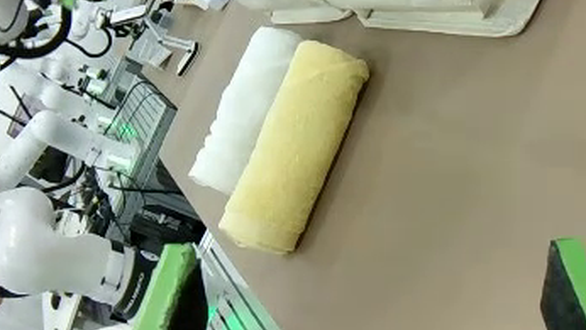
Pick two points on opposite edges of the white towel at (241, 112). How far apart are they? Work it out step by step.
Physical size ~ 20.3 cm
Edge pixels: (208, 187), (278, 30)
Size in the image = sqrt((278 - 208)**2 + (187 - 30)**2) = 172 px
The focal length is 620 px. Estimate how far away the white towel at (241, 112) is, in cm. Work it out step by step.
Distance = focal length * physical size / size in the image = 620 * 20.3 / 172 = 73.2 cm
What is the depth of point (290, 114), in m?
0.582
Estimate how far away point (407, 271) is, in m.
0.452
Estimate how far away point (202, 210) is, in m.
0.833
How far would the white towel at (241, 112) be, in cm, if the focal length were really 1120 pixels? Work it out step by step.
Distance = focal length * physical size / size in the image = 1120 * 20.3 / 172 = 132.2 cm
